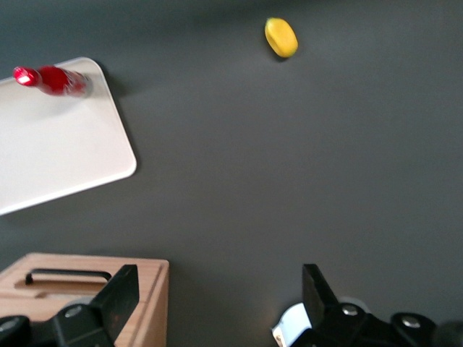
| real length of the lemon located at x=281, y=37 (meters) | 0.088 |
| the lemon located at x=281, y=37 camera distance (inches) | 22.2 |
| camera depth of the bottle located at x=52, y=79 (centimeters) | 44.3 |
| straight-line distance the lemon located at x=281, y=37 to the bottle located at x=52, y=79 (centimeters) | 42.5 |
